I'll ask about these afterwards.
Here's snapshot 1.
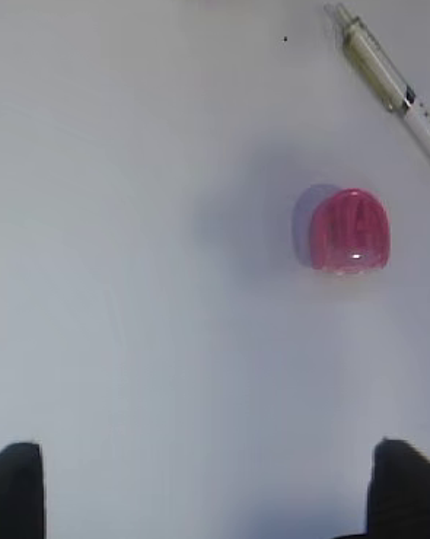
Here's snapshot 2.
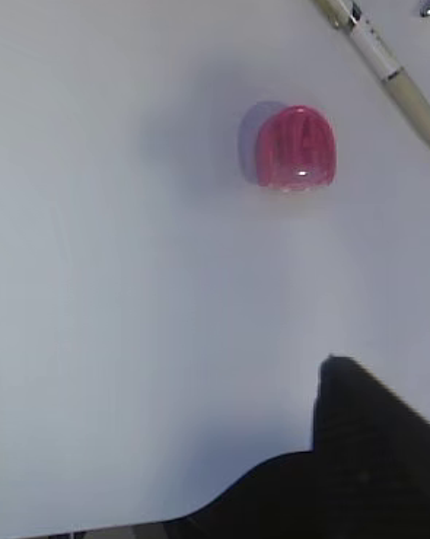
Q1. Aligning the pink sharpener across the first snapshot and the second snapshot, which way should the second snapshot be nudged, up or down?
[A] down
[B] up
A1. [A]

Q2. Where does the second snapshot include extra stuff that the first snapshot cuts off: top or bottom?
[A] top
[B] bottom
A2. [B]

